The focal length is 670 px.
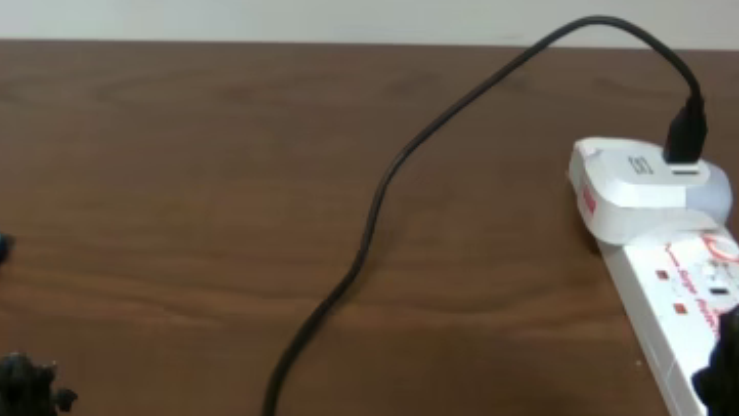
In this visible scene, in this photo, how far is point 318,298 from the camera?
345 mm

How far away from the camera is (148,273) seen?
1.172 ft

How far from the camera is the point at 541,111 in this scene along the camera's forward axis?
0.511 m

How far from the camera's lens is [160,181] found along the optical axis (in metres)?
0.424

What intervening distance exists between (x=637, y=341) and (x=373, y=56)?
0.349 metres

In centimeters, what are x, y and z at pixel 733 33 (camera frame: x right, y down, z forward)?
(33.1, -15.9, 59.8)

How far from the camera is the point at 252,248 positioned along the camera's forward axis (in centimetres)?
37.4

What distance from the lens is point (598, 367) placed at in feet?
1.033

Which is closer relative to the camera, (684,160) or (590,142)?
(684,160)

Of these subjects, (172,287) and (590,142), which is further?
(590,142)

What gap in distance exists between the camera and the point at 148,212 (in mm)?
400

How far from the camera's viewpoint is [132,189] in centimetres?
41.7

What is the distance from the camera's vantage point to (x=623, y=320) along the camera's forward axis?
0.339 m

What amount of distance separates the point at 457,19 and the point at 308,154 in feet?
0.749

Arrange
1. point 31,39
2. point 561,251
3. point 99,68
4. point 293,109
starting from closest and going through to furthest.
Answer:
point 561,251 < point 293,109 < point 99,68 < point 31,39

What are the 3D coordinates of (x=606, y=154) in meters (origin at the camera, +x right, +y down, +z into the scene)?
(0.124, -0.028, 0.348)

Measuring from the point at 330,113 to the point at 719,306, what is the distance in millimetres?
294

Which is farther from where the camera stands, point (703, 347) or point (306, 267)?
point (306, 267)

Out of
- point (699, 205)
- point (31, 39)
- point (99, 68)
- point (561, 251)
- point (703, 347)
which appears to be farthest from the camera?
point (31, 39)

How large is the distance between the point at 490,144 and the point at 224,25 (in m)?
0.285

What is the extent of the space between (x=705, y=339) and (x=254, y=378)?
0.198m

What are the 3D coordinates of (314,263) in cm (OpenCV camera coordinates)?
(-3.0, 3.0, 36.6)

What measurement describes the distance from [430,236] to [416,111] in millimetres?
150
